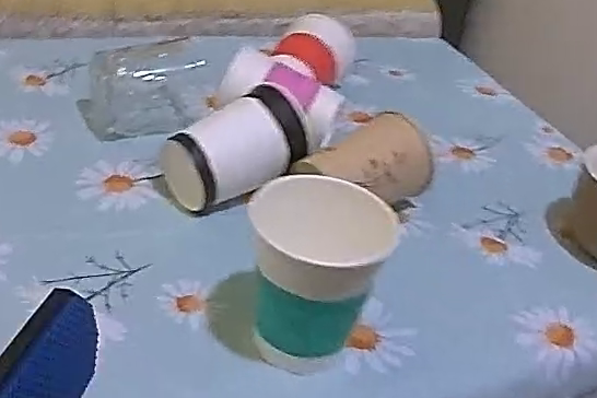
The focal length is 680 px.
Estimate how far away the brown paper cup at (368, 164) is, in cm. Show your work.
Real span ≈ 6.2 cm
Edge pixels: (348, 134), (395, 205)
Span in pixels = sqrt((395 - 348)^2 + (205 - 134)^2) = 85 px
Distance = focal length * real span / span in pixels = 680 * 6.2 / 85 = 49.6 cm
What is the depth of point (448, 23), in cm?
127.8
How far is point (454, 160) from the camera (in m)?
0.607
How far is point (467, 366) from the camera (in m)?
0.383
